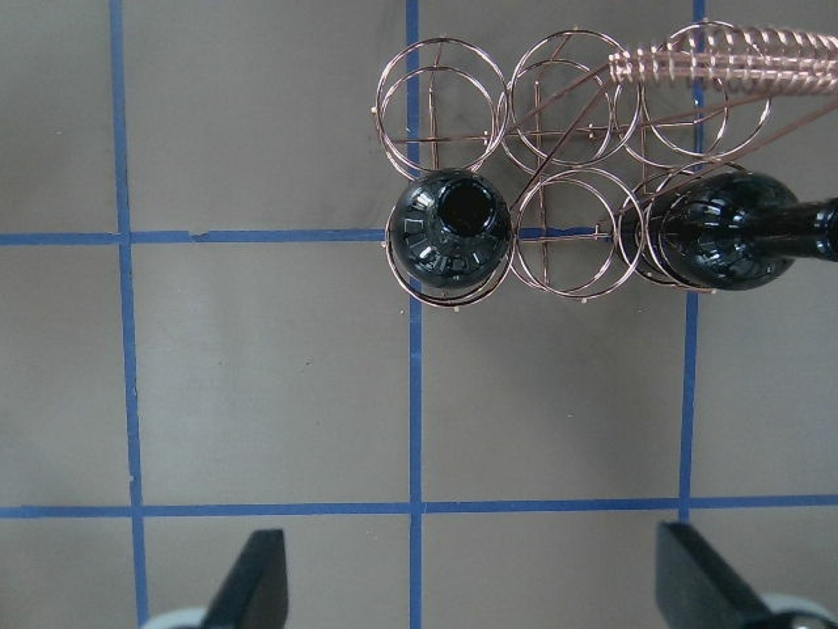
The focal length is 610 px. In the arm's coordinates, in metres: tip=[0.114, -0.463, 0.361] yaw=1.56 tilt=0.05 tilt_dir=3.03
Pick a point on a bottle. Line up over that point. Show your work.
Bottle: pixel (449, 235)
Going straight down, the gripper lands at: (435, 364)
Error right in the picture ≈ 0.001 m
Error up in the picture ≈ 0.089 m
Picture right, in the arm's axes = (cos(yaw), sin(yaw)) = (cos(1.56), sin(1.56)) = (0.011, 1.000)
Picture up, in the arm's axes = (-sin(yaw), cos(yaw)) = (-1.000, 0.011)
Move = error right × picture right + error up × picture up = 0.001 × (0.011, 1.000) + 0.089 × (-1.000, 0.011) = (-0.089, 0.002) m
Goal = tip + move = (0.114, -0.463) + (-0.089, 0.002) = (0.025, -0.461) m
Length of the move = √((-0.089)² + 0.002²) = 0.089 m
Lined up before the move (within 0.02 m)? 0.089 ≥ 0.02, so no
